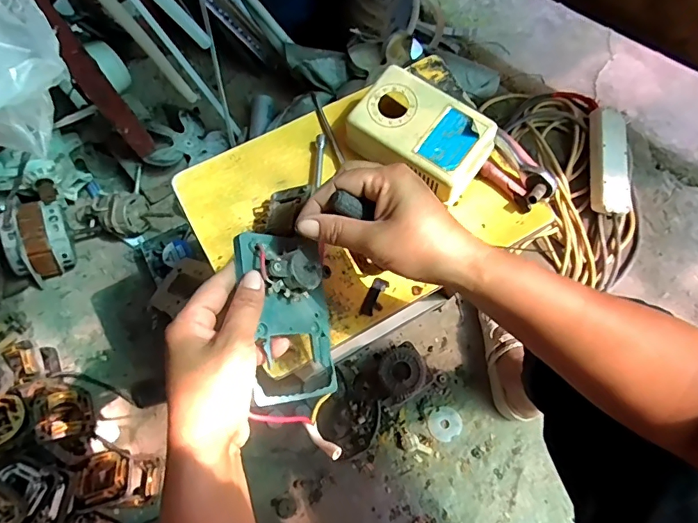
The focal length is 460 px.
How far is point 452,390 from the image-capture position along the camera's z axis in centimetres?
83.7

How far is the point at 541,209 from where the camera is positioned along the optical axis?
47.6 cm

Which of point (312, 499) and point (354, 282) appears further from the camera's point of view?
point (312, 499)

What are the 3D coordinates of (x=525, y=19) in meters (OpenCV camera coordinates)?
(0.436, -0.599, 1.135)

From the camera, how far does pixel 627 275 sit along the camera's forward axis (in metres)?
0.910

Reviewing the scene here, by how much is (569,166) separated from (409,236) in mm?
811

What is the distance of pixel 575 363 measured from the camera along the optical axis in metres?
0.321

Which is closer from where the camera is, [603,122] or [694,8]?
[694,8]

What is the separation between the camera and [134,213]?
873mm

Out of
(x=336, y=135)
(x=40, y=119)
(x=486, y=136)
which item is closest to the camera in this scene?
(x=40, y=119)

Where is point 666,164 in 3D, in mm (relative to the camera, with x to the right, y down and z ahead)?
(702, -215, 1015)

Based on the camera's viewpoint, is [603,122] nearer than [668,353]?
No

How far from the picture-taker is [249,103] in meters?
1.009

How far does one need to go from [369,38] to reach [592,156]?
0.520 meters

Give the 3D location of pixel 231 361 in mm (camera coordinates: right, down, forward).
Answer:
(-74, 63, 290)

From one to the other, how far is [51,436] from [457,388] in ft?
2.201

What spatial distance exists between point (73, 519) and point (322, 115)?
0.712 meters

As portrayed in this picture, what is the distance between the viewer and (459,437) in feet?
2.655

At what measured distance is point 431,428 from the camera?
81.3 cm

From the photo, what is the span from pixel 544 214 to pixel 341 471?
55.9 cm

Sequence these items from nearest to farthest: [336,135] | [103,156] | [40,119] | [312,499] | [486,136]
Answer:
[40,119] < [486,136] < [336,135] < [312,499] < [103,156]

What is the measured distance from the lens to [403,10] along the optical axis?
964 mm

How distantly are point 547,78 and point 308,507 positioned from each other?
3.529 ft
